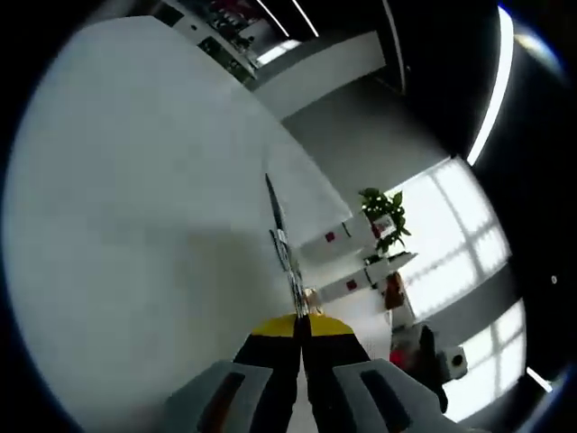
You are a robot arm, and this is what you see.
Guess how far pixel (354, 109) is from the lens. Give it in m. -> 2.56
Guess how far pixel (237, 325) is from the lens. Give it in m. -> 0.15
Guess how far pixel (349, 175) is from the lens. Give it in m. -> 2.43
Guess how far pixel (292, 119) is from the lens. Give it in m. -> 3.09
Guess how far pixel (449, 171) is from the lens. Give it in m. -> 1.80
